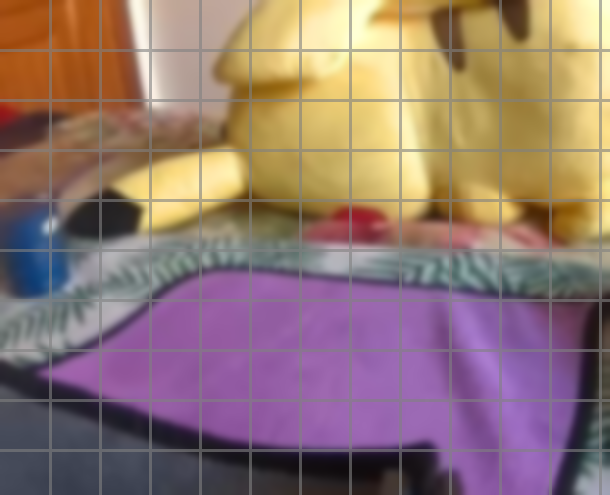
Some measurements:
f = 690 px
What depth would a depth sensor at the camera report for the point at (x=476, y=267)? 44.2 cm
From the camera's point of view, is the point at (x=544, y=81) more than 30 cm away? yes
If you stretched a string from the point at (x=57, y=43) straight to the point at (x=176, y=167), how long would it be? 132.7 cm
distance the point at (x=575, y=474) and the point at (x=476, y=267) 20.5 cm
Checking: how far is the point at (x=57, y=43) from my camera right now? 171.1 cm
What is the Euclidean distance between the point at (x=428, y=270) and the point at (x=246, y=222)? 21.8 cm
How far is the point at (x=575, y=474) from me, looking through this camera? 25.3 cm
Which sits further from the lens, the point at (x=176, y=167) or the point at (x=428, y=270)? the point at (x=176, y=167)
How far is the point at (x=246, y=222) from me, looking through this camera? 61.5 cm
